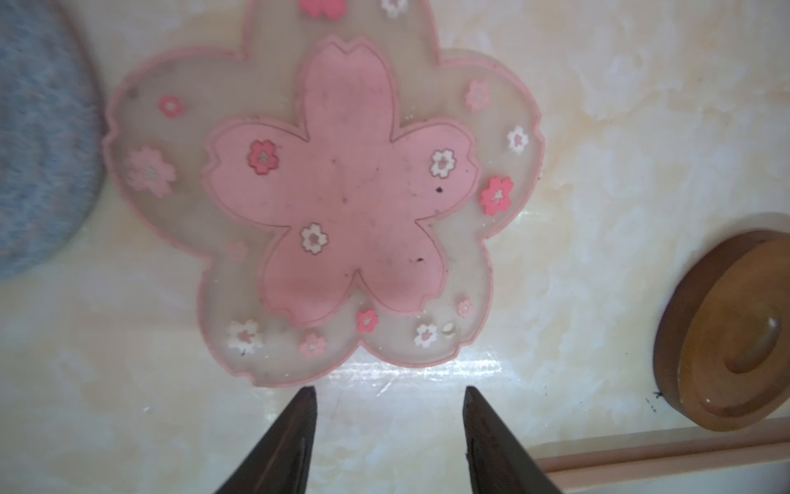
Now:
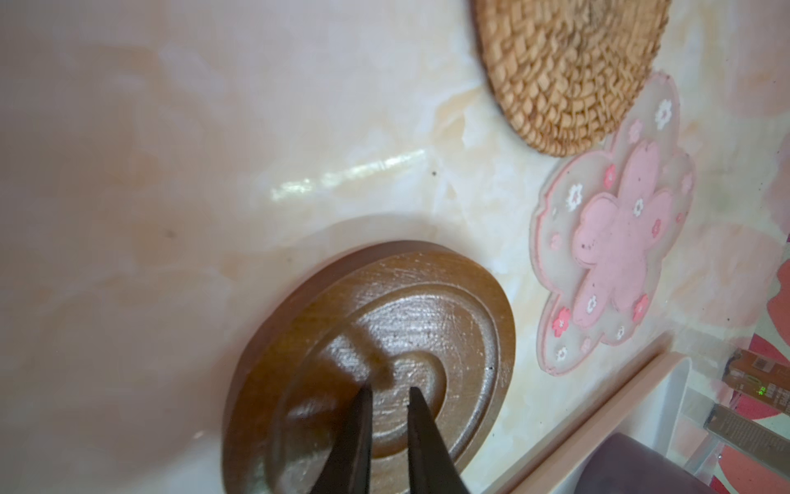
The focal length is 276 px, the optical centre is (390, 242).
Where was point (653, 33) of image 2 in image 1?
out of view
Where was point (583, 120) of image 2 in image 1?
out of view
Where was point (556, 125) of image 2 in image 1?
out of view
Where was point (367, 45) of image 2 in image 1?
out of view
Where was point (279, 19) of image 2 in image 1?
out of view
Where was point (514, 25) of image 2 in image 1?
out of view
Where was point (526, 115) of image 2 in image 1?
out of view
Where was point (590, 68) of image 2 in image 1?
out of view
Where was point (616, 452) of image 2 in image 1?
out of view
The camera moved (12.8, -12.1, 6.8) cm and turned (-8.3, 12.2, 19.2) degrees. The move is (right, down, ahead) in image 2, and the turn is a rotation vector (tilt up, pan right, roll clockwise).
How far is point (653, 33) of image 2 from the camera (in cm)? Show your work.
Same point in image 1: out of view, so can't triangulate
Depth ≈ 11.9 cm
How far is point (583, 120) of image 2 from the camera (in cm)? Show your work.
Same point in image 1: out of view, so can't triangulate
Depth ≈ 11.4 cm
